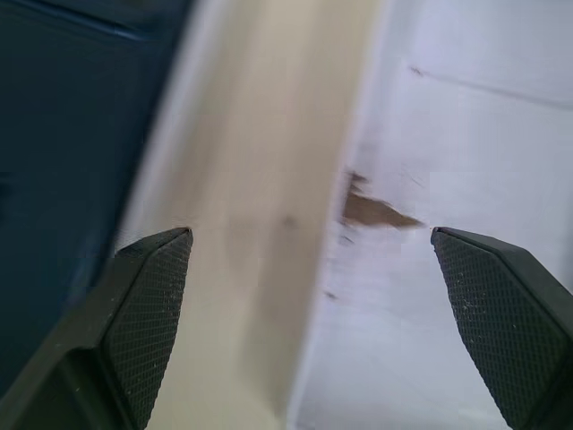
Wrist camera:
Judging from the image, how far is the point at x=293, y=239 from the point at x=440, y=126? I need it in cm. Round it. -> 8 centimeters
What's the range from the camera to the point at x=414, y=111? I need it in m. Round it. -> 0.15 meters
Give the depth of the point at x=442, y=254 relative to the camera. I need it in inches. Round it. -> 4 inches
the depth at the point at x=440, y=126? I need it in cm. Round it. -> 15 centimeters
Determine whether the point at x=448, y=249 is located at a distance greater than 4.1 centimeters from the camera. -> yes
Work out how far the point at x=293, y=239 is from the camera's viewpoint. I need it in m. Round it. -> 0.14 meters
